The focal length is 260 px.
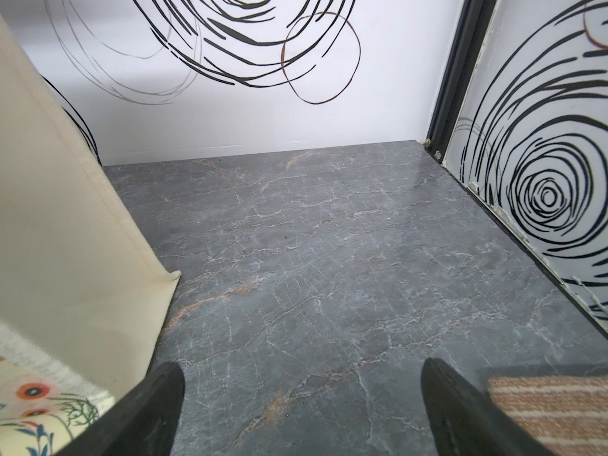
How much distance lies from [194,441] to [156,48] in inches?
17.97

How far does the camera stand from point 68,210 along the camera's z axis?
0.501 feet

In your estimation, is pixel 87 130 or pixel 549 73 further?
pixel 87 130

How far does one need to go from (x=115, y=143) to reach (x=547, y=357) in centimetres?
61.8

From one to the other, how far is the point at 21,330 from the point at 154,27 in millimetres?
407

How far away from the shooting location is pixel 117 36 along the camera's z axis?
0.363m

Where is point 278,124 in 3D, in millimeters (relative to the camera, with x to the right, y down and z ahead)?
(-45, -169, 446)

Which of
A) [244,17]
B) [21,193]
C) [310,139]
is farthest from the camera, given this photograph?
[310,139]

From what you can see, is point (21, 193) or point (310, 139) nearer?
point (21, 193)

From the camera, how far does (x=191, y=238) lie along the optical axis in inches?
11.73

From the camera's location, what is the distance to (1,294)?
0.110 m

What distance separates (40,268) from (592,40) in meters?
0.464

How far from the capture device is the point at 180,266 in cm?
26.8

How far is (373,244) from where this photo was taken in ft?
0.918

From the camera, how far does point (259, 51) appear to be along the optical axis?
384mm

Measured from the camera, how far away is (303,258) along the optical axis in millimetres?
269

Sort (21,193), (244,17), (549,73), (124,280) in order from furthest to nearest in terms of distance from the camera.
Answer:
(244,17)
(549,73)
(124,280)
(21,193)

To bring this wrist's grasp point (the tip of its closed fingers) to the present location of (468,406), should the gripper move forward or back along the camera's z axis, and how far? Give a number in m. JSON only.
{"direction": "back", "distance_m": 0.025}

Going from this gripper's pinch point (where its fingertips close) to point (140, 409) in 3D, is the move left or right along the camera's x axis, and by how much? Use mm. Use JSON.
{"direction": "left", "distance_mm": 46}

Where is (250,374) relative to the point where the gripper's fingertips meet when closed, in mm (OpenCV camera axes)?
(-40, 51, 94)

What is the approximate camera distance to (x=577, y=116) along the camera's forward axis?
0.259 metres

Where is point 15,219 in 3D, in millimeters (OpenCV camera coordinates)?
(-142, -4, 124)

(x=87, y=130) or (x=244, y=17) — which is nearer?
(x=244, y=17)

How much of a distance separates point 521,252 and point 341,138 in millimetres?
313

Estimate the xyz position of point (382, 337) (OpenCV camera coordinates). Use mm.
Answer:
(63, 82, 206)

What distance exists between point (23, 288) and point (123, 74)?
0.392 meters

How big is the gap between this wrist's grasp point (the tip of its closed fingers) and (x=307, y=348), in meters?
0.112
